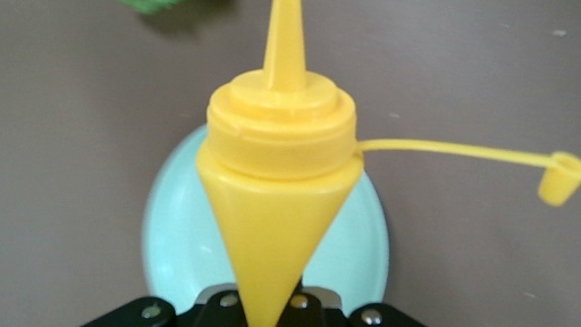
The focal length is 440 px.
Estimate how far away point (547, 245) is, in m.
0.282
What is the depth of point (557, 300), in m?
0.276
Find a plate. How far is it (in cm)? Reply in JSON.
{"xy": [184, 250], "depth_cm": 36.3}
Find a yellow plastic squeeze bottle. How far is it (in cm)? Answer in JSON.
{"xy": [279, 164], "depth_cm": 10.1}
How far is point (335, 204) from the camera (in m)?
0.109
